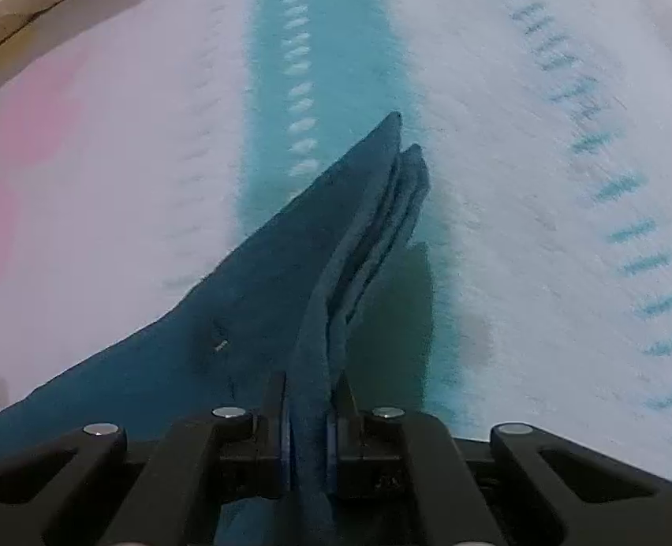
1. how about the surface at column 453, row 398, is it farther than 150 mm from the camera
yes
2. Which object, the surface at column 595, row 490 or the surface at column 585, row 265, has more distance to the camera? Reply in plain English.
The surface at column 585, row 265, it's more distant.
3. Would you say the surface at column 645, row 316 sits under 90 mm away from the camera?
no
